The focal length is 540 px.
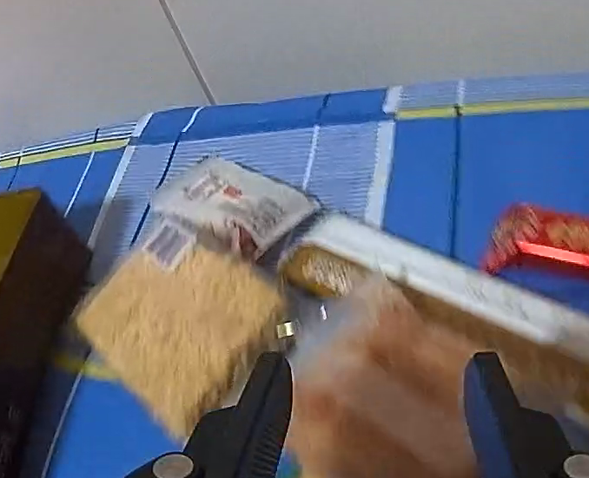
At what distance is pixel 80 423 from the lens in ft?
0.71

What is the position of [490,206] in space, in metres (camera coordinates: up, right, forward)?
(0.014, 0.083, 0.216)

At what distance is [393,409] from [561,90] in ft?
0.65

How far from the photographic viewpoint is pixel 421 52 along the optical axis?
1.031ft

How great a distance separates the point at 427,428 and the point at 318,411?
0.102 ft

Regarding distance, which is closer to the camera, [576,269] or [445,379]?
[445,379]

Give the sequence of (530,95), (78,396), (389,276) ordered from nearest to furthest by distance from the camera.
(389,276)
(78,396)
(530,95)

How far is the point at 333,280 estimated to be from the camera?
0.21 metres

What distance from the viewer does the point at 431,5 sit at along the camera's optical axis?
0.29 meters

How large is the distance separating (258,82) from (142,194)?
0.399ft

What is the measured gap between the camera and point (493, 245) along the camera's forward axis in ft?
0.65

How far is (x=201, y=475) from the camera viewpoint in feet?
0.24

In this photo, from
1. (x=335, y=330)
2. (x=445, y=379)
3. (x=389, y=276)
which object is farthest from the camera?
(x=389, y=276)

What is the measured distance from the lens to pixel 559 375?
15.2cm

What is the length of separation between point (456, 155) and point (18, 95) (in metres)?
0.38

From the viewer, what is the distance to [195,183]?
0.27m

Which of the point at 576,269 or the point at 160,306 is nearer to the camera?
the point at 576,269

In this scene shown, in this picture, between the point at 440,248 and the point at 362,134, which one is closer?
the point at 440,248

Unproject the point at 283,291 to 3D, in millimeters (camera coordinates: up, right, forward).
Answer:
(-20, -4, 204)

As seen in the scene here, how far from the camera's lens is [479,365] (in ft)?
0.33

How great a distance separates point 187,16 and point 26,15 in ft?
0.46

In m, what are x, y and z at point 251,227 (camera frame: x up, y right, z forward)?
(0.005, -0.019, 0.234)

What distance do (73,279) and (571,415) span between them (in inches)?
9.48
